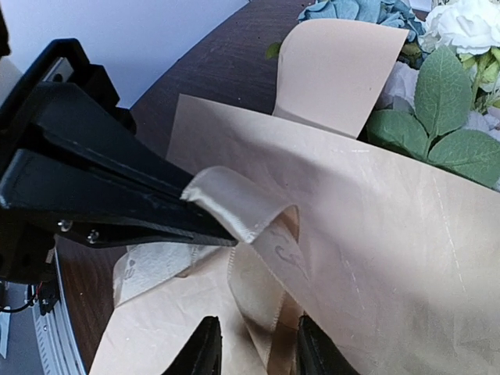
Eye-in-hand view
Determine if the open end come blue hydrangea located at (351, 12) is positioned left of the end effector. Return a boolean.
Answer:
False
Determine the vertical component, in the gripper camera image, of the open end come blue hydrangea located at (351, 12)'s offset from the gripper's pointing line. Use inches. Round it. Use a full sentence.
Answer:
To line the gripper up with the open end come blue hydrangea located at (351, 12) in its own frame, it must move 6 inches up.
How much reach is still needed along the approach axis to get level with the open end come blue hydrangea located at (351, 12) in inches? Round it. Use a full sentence.
Answer:
The approach depth from the fingertips to the open end come blue hydrangea located at (351, 12) is about 6 inches.
